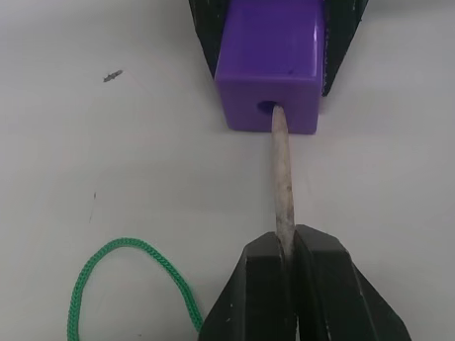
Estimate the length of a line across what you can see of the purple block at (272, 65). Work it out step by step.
True size ≈ 3.0 cm
Edges: (218, 64), (323, 66)
Size in the image = √((323 - 218)² + (66 - 64)²) = 105 px
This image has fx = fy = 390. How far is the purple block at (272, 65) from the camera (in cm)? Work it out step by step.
Depth = focal length × true size / size in the image = 390 × 3.0 / 105 = 11.1 cm
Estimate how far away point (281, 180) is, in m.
0.113
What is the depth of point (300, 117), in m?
0.121
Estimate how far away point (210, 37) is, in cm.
12.3
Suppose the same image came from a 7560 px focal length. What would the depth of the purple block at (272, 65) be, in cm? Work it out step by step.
Depth = focal length × true size / size in the image = 7560 × 3.0 / 105 = 216.0 cm
